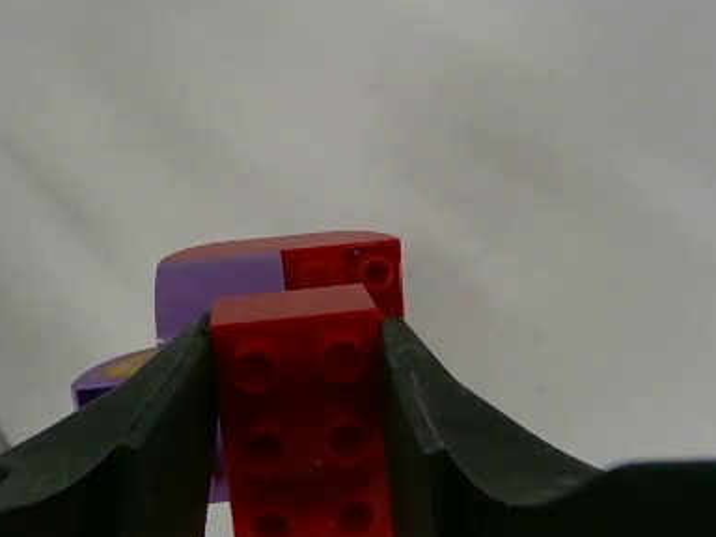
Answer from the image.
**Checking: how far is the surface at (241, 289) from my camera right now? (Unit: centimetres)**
18.3

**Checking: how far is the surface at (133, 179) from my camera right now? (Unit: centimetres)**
41.2

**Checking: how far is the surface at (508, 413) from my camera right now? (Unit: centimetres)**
30.3

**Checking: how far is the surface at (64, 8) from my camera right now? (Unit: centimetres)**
44.4

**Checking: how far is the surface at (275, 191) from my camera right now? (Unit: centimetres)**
36.1

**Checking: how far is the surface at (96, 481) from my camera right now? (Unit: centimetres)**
7.3

